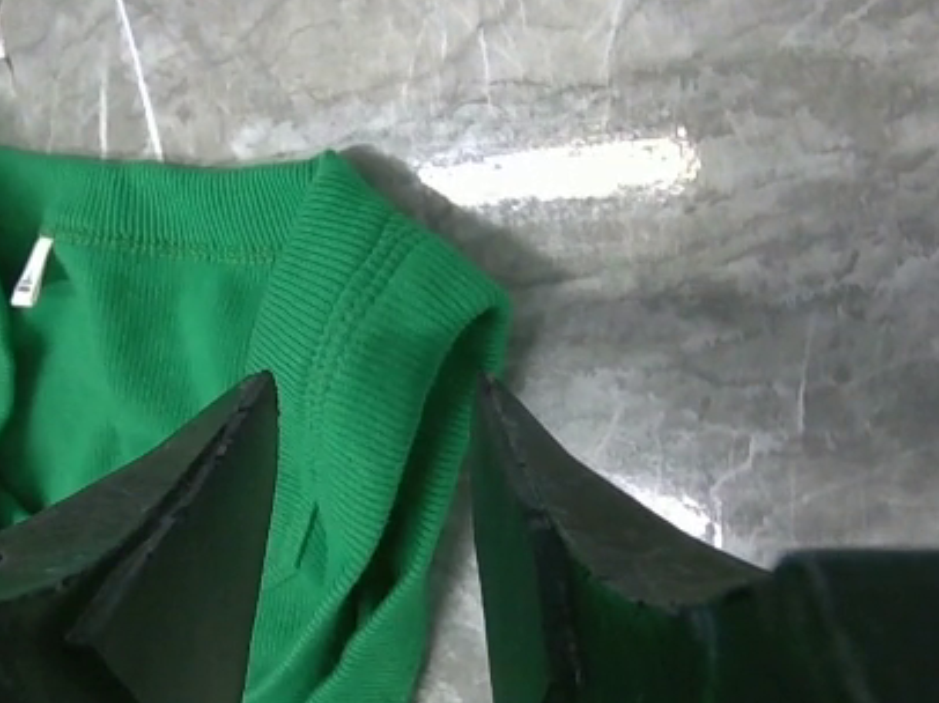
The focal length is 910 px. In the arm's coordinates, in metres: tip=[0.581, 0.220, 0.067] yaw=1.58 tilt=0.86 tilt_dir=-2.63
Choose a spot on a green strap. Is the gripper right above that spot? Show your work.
Green strap: at (385, 313)
Spot straight below the gripper: (436, 366)
Offset right in the picture ≈ -0.010 m
Offset up in the picture ≈ 0.009 m
Picture right, in the arm's axes = (cos(yaw), sin(yaw)) = (cos(1.58), sin(1.58)) = (-0.009, 1.000)
Picture up, in the arm's axes = (-sin(yaw), cos(yaw)) = (-1.000, -0.009)
Move = offset right × picture right + offset up × picture up = -0.010 × (-0.009, 1.000) + 0.009 × (-1.000, -0.009) = (-0.009, -0.010) m
Target = tip + move = (0.581, 0.220) + (-0.009, -0.010) = (0.572, 0.210) m
Distance to move = √((-0.009)² + (-0.010)²) = 0.013 m
Lined up (within 0.02 m)? 0.013 < 0.02, so yes
